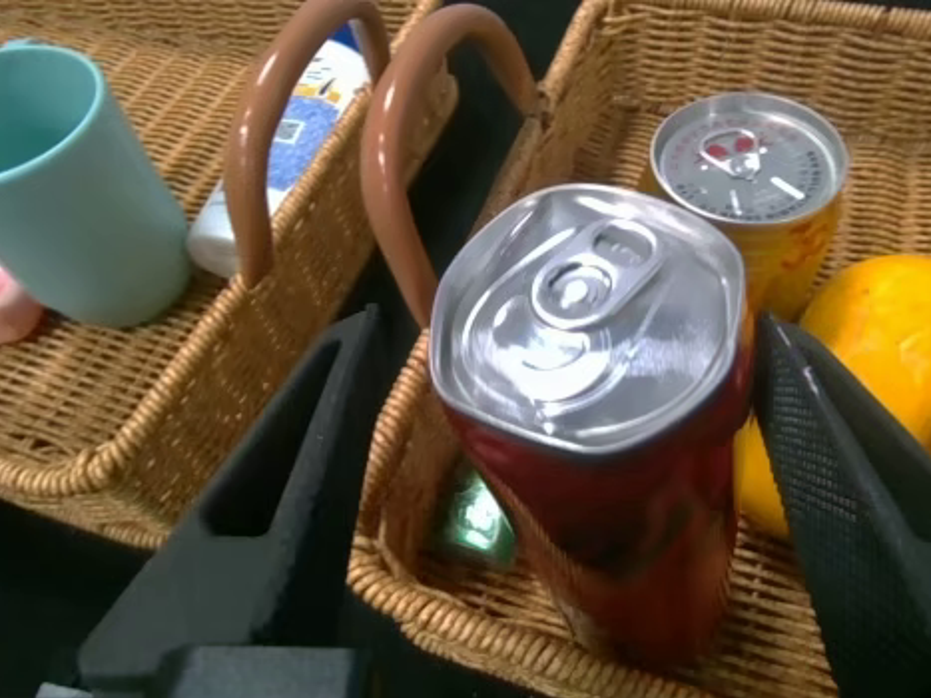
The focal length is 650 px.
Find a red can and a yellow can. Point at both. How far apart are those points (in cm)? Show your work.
Red can: at (591, 338), depth ≈ 9.9 cm
Yellow can: at (750, 158), depth ≈ 20.1 cm
Gap in the image plane ≈ 8.6 cm
Depth gap = 20.1 - 9.9 = 10.2 cm
Total distance = √(gap in the image plane² + depth gap²) = √(8.6² + 10.2²) = 13.3 cm
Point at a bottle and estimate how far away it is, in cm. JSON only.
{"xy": [333, 78], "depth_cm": 33.3}
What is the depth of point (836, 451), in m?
0.091
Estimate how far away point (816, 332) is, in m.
0.222
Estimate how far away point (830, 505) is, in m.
0.093
